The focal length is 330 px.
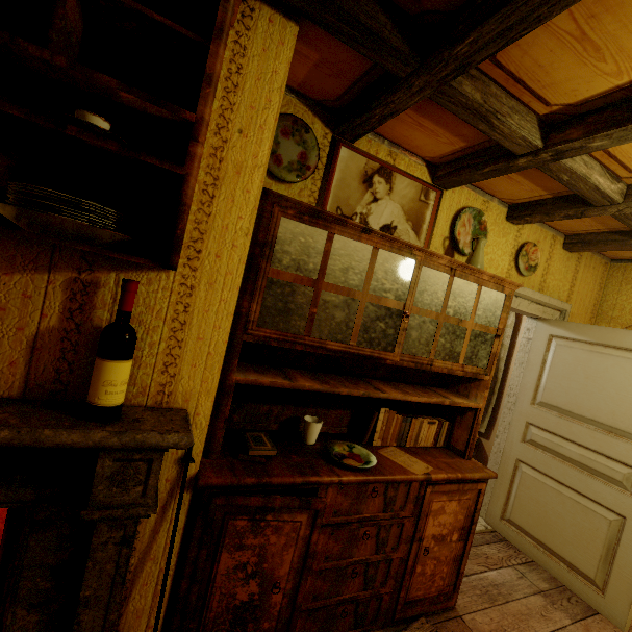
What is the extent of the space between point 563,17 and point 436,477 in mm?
2126

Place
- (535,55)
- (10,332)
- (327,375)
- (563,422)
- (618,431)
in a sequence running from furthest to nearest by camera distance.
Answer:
(563,422) > (618,431) > (327,375) > (535,55) > (10,332)

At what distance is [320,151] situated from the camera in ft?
6.65

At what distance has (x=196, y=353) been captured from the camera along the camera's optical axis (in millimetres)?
1331

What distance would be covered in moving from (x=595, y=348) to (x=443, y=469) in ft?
6.11

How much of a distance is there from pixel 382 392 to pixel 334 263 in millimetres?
814

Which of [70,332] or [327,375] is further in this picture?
[327,375]

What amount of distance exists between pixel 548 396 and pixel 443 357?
1.71 metres

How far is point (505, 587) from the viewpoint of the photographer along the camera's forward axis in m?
2.54

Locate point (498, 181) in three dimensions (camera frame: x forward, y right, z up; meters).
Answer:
(2.42, 1.32, 0.98)

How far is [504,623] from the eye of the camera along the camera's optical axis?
2219 mm

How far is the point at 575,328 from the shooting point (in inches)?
116

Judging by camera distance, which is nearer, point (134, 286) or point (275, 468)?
point (134, 286)

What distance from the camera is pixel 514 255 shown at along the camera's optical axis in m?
2.90

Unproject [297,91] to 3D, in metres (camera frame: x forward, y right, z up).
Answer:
(1.91, -0.11, 1.30)

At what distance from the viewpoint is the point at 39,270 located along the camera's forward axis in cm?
108

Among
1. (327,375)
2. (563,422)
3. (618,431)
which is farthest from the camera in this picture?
(563,422)

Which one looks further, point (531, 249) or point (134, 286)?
point (531, 249)

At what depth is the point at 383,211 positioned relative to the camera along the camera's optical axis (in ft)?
7.43

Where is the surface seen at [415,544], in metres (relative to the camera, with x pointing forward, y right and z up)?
(1.97, 0.59, -1.34)

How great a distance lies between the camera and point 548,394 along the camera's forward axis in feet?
10.0

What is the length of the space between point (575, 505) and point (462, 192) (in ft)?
8.77

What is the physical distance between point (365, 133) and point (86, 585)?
242 cm
